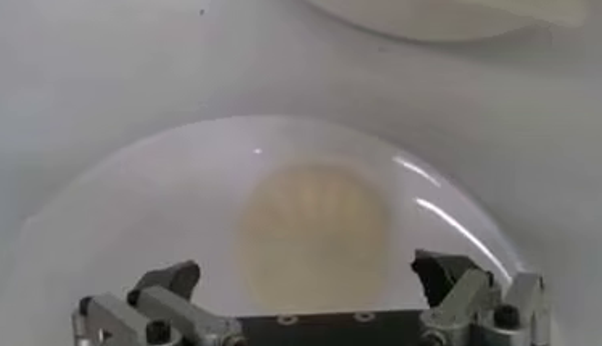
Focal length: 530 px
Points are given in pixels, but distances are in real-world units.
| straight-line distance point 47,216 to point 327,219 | 14.6 cm |
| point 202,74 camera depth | 31.0 cm |
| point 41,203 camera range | 28.6 cm |
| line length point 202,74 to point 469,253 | 18.2 cm |
